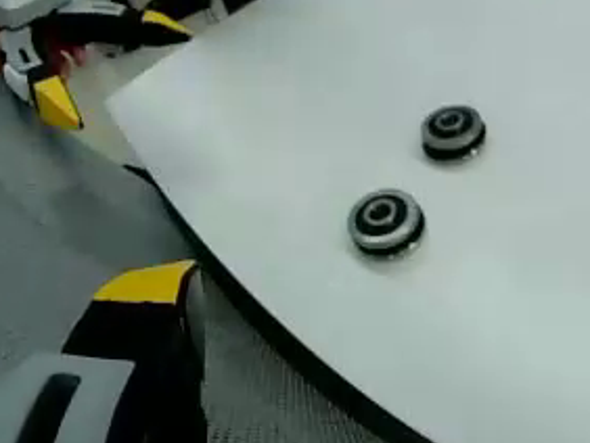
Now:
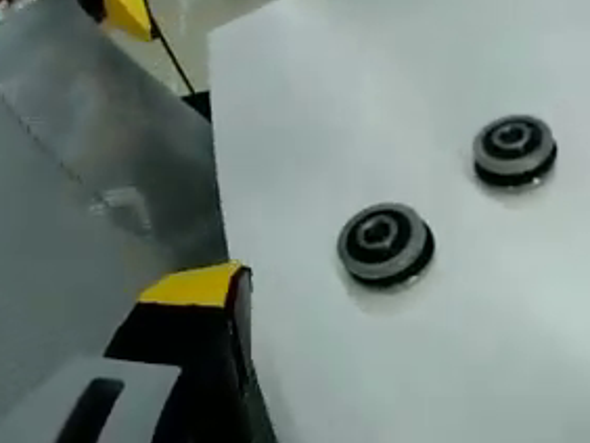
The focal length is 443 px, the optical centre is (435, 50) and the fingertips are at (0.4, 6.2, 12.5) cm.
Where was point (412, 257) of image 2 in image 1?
[411, 228]
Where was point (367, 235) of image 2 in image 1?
[372, 214]
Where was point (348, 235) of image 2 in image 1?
[355, 216]
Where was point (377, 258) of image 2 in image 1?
[383, 231]
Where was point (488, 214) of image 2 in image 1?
[448, 183]
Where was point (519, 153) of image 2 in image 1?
[457, 132]
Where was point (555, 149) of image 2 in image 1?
[484, 126]
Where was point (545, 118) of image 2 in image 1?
[472, 105]
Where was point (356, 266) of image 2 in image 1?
[365, 240]
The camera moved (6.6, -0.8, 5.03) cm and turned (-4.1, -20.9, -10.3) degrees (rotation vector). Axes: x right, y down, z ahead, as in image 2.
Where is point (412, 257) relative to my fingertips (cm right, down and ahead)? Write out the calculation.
Match in image 1: (411, 228)
Lens distortion: noticeable, but triangulation still works here
Without the rotation = (411, 228) rotated by (4.1, 20.9, 10.3) degrees = (545, 205)
Shift in x = 545 - 412 = 133 px
Pixels from centre = 545 - 435 = 110 px
Depth = (focal length · move right - pixels from centre · move ahead) / shift = (443 · 6.6 - 110 · 5.03) / 133 = (2923.8 - 553.3) / 133 = 2370.5 / 133 = 17.8 cm
Right of the camera ≈ -1.0 cm
Down from the camera ≈ 9.0 cm
Offset = (right, down, depth) - fingertips = (-1.0, 9.0, 17.8) - (0.4, 6.2, 12.5) = (-1.4, 2.8, 5.3) cm
Between the fingers? no
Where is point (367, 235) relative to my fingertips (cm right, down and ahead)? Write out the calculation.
Match in image 1: (372, 214)
Lens distortion: noticeable, but triangulation still works here
Without the rotation = (372, 214) rotated by (4.1, 20.9, 10.3) degrees = (509, 180)
Shift in x = 509 - 367 = 142 px
Pixels from centre = 509 - 435 = 74 px
Depth = (focal length · move right - pixels from centre · move ahead) / shift = (443 · 6.6 - 74 · 5.03) / 142 = (2923.8 - 372.22) / 142 = 2551.58 / 142 = 18.0 cm
Right of the camera ≈ -3.0 cm
Down from the camera ≈ 8.1 cm
Offset = (right, down, depth) - fingertips = (-3.0, 8.1, 18.0) - (0.4, 6.2, 12.5) = (-3.4, 1.9, 5.5) cm
Between the fingers? no
